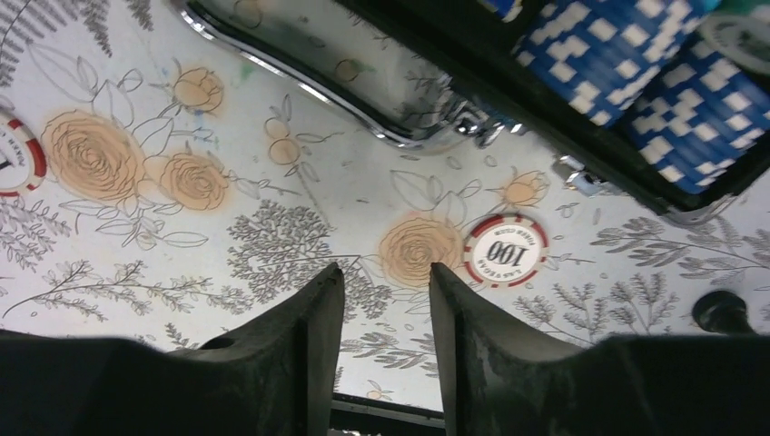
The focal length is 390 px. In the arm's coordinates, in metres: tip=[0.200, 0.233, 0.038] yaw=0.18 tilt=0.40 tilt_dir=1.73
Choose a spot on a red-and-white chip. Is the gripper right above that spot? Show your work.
Red-and-white chip: at (506, 244)
Going straight down, the gripper lands at: (386, 226)
Offset right in the picture ≈ 0.056 m
Offset up in the picture ≈ -0.010 m
Picture right, in the arm's axes = (cos(yaw), sin(yaw)) = (cos(0.18), sin(0.18)) = (0.984, 0.179)
Picture up, in the arm's axes = (-sin(yaw), cos(yaw)) = (-0.179, 0.984)
Move = offset right × picture right + offset up × picture up = 0.056 × (0.984, 0.179) + (-0.010) × (-0.179, 0.984) = (0.057, 0.000) m
Goal = tip + move = (0.200, 0.233) + (0.057, 0.000) = (0.257, 0.233) m
Distance to move = √(0.057² + 0.000²) = 0.057 m
Lined up (within 0.02 m)? 0.057 ≥ 0.02, so no
